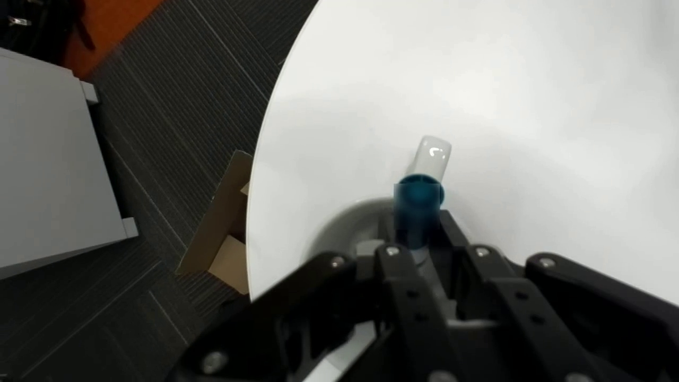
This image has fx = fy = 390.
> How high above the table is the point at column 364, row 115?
About 0.000 m
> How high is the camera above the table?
About 0.276 m
